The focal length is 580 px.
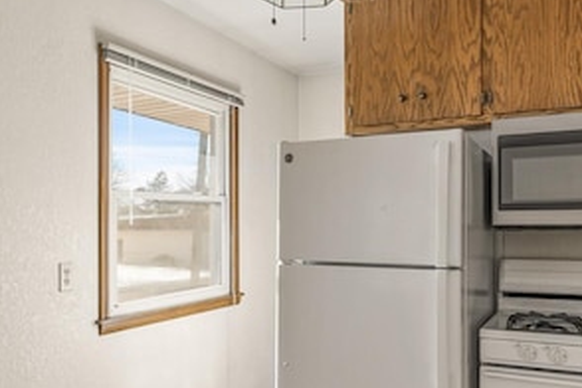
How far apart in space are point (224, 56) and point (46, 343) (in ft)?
6.59

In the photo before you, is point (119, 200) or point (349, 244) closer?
point (349, 244)

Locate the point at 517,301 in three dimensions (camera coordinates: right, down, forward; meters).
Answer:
(1.01, 0.49, 2.62)

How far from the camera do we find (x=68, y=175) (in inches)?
96.5

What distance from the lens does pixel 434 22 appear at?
270cm

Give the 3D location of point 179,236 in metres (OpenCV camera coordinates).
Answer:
(-0.64, 0.25, 3.26)

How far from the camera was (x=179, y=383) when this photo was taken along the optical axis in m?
3.04

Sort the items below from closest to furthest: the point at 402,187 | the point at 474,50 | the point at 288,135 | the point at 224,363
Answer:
1. the point at 402,187
2. the point at 474,50
3. the point at 224,363
4. the point at 288,135

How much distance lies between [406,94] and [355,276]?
3.13 feet

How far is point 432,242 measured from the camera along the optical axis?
6.91ft

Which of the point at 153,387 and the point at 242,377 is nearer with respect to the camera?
the point at 153,387

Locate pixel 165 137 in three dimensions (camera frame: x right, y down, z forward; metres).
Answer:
(-0.68, -0.29, 3.13)

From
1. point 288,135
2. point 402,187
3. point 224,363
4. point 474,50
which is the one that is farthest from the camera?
point 288,135

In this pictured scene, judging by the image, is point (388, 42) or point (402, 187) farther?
point (388, 42)

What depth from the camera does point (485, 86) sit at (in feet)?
8.46

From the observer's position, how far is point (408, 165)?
218cm

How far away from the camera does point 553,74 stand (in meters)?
2.46

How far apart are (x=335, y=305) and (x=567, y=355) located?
828 mm

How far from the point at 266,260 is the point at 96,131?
170cm

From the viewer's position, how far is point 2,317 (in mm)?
2108

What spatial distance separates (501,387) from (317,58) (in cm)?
262

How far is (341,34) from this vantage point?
360cm

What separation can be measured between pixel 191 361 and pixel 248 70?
1.87 meters
